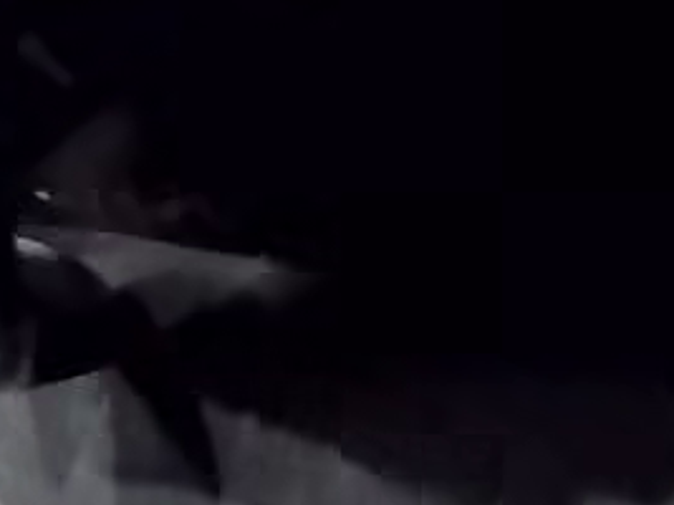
Prompt: I want to know how far the spot at pixel (x=36, y=460) is from the camera. Round it. Write numbers in words.
Response: thirteen centimetres

Prompt: Could you check if the spot at pixel (x=193, y=241) is closer to the camera than 8 centimetres?
Response: no

Prompt: How far off is the spot at pixel (x=632, y=458) from whoever took this picture? Round it. Write numbers in words.
Response: ten centimetres

